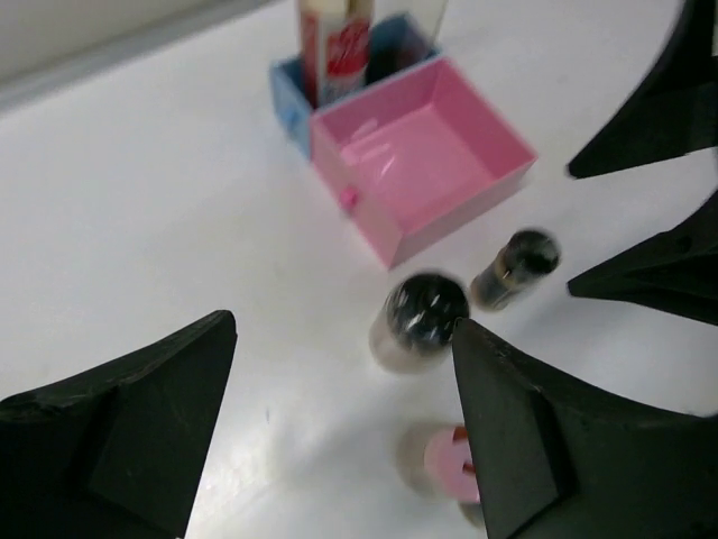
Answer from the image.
- fingertip-to-pink tray at (x=415, y=154) lateral offset: Right by 2.6 inches
- fingertip plane to the pink tray at (x=415, y=154): 13.1 inches
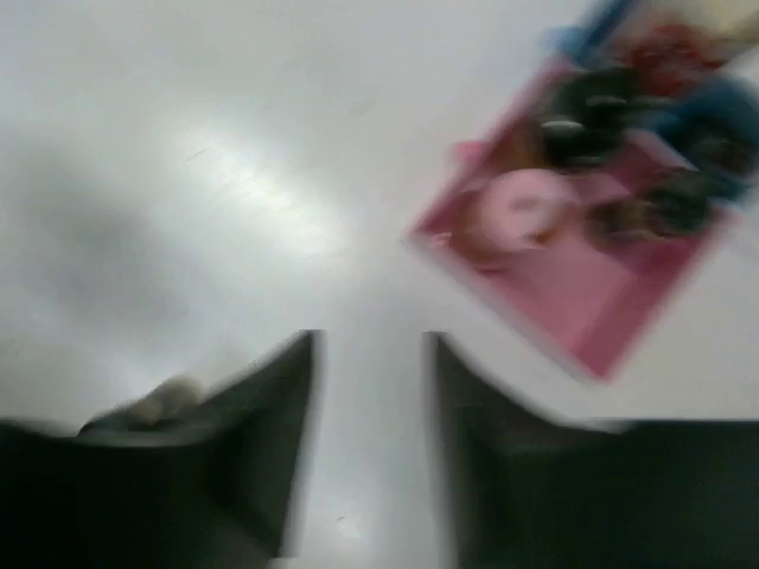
- fingertip-to-pink tray at (x=586, y=301) lateral offset: Right by 6.5 inches
- fingertip plane to the pink tray at (x=586, y=301): 5.9 inches
